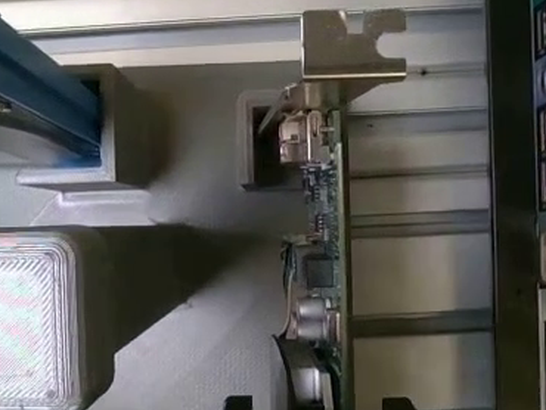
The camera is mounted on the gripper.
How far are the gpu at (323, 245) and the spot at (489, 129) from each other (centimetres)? About 9.4 cm.
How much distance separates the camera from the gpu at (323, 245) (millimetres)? About 159 mm.
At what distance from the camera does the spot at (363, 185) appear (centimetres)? About 22.9 cm.
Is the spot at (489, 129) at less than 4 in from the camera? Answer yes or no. No.
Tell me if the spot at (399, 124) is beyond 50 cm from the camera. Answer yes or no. No.
